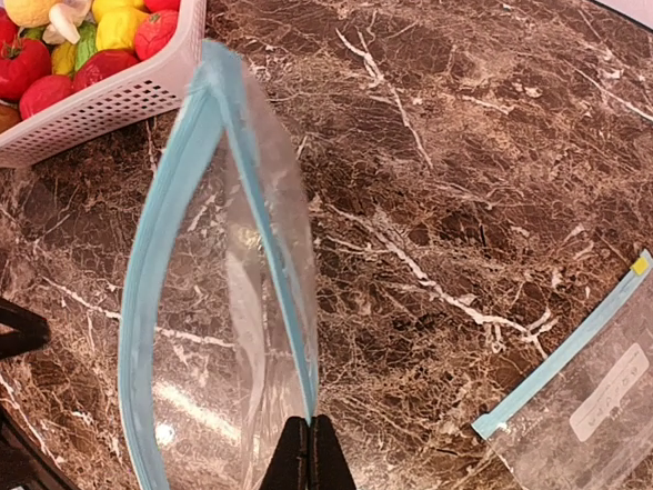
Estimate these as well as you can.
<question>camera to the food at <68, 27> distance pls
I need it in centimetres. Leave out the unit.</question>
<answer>30.1</answer>
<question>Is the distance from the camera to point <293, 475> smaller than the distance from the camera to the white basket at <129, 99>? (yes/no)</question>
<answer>yes</answer>
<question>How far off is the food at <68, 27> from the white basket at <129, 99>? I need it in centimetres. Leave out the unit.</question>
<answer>16.1</answer>
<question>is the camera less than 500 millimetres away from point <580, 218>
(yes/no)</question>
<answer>yes</answer>
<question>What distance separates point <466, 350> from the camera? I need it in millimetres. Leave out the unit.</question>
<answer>258</answer>
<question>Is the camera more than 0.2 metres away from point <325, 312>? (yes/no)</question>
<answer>yes</answer>
